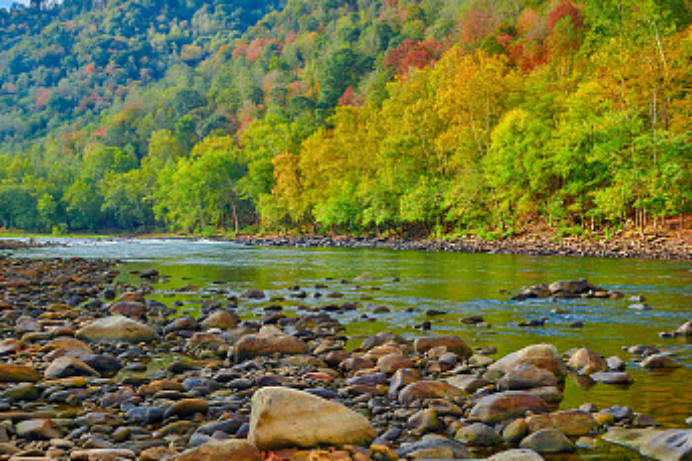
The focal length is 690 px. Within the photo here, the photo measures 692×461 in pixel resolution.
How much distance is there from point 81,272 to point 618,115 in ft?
101

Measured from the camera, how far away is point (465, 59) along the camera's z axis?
6120 cm

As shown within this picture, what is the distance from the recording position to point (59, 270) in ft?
91.3

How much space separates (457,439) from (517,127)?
45.8 m

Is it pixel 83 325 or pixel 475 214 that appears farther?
pixel 475 214

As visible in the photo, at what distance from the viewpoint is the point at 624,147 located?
40.3 metres

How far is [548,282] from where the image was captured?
67.0 feet

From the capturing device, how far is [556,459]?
551 centimetres

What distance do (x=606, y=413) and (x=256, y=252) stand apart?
135ft

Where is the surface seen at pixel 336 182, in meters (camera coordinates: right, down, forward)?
(-0.64, -4.78, 72.97)

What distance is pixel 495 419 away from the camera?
6.50 m

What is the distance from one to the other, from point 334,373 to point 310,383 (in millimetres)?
757

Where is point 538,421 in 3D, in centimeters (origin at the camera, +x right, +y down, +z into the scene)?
(181, 179, 616)

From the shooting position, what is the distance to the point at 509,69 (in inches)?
2711

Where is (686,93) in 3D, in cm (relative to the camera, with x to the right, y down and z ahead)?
(2059, -808, 4091)

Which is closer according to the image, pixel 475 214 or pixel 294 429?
pixel 294 429

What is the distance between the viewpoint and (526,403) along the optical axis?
22.2ft

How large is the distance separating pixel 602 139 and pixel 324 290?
28205 mm

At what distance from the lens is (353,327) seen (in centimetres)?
1290

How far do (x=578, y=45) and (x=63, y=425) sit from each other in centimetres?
6541

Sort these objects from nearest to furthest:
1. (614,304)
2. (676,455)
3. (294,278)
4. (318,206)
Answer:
(676,455) → (614,304) → (294,278) → (318,206)

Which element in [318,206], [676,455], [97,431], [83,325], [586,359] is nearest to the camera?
[676,455]

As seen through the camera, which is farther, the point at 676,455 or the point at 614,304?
the point at 614,304
